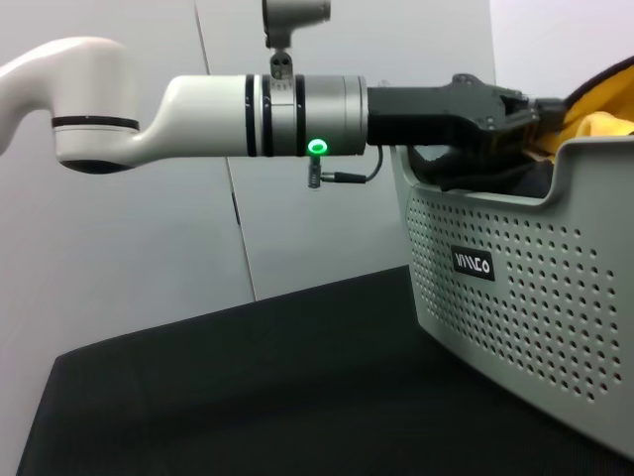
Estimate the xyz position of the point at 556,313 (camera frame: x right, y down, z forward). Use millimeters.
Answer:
(144, 46, 373)

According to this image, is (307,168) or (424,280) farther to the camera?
(307,168)

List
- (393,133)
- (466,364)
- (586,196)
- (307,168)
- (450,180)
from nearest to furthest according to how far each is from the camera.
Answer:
(586,196), (393,133), (450,180), (466,364), (307,168)

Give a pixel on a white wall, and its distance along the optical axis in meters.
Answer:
(297, 228), 0.785 meters

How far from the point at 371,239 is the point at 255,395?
342 mm

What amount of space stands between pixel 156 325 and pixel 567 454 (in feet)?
1.714

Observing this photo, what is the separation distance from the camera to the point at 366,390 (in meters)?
0.506

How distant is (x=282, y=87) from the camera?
0.381 m

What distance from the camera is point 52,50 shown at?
368mm

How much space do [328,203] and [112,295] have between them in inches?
11.53

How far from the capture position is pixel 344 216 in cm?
80.1

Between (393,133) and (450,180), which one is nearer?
(393,133)

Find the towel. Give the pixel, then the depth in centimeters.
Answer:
(594, 114), 41.6 centimeters

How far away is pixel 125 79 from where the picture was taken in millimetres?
385

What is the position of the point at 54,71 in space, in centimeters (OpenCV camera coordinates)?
(-16.4, -10.2, 36.9)

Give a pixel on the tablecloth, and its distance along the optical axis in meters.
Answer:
(247, 378), 0.569 meters

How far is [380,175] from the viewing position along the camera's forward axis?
80.7cm

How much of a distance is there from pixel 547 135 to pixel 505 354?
0.159 metres

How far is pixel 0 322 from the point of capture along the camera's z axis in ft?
2.300

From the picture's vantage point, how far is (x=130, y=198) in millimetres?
724
